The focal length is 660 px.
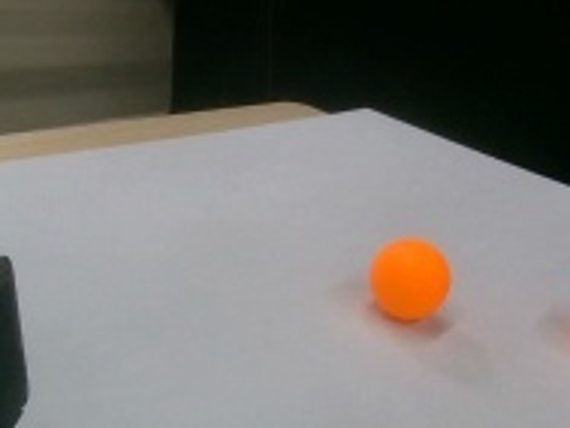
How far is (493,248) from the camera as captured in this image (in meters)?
0.43

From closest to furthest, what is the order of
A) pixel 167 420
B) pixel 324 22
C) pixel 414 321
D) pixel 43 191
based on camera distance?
pixel 167 420, pixel 414 321, pixel 43 191, pixel 324 22

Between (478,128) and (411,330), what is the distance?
78.2 centimetres

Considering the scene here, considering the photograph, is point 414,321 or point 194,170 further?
point 194,170

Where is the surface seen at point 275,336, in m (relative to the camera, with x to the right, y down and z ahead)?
(-0.004, 0.057, 0.301)

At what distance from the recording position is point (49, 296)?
300 mm

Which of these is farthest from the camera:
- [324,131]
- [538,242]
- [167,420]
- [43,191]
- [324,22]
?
[324,22]

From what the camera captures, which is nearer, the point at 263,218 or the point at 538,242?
the point at 263,218

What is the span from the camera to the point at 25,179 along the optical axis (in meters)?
0.41

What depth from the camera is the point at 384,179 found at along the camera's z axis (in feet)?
1.67

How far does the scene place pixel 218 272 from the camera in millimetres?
346

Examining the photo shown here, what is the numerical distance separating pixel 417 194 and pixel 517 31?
1.927ft

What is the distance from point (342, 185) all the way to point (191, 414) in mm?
272

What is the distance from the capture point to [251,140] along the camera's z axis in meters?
0.54

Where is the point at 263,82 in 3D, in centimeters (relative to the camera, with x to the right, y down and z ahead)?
(-5.0, -30.1, 151.8)

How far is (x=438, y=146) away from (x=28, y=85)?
1259 millimetres

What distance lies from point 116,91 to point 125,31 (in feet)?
0.53

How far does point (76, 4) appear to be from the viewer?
5.254 ft

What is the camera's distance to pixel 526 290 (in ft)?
1.25

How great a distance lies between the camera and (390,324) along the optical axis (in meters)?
0.33

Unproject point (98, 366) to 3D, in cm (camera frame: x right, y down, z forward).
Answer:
(-7.6, 6.2, 26.2)

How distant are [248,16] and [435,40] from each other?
1.641ft

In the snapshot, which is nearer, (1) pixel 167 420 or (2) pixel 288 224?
(1) pixel 167 420
